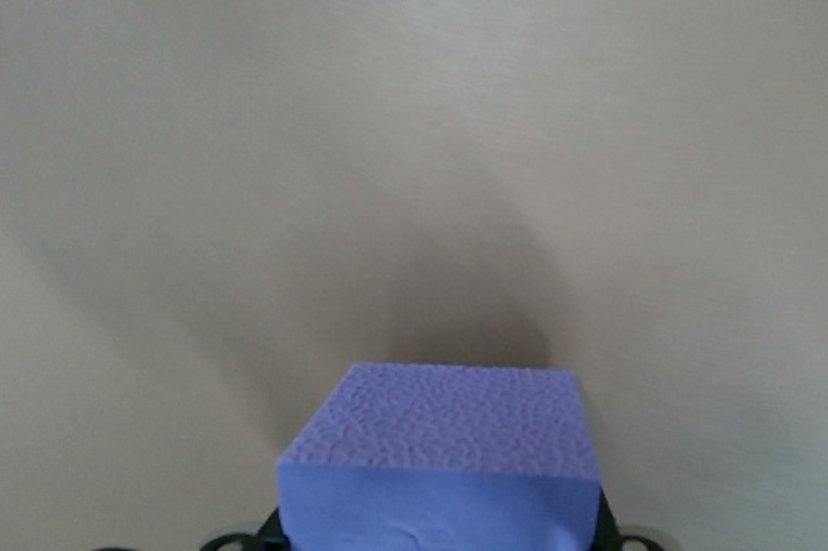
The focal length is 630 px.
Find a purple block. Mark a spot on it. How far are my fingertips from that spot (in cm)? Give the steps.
Where the fingertips would meet: pixel (450, 513), depth ≈ 16.4 cm
Purple block: pixel (440, 487), depth ≈ 11.5 cm
Forward = object depth - fingertip depth = 11.5 - 16.4 = -4.9 cm
Right of the fingertips ≈ 0.1 cm
Down from the fingertips ≈ -2.4 cm
Distance = √(forward² + right² + down²) = √((-4.9)² + 0.1² + (-2.4)²) = 5.5 cm
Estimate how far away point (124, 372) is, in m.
0.192
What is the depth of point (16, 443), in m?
0.199
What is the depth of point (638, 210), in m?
0.174
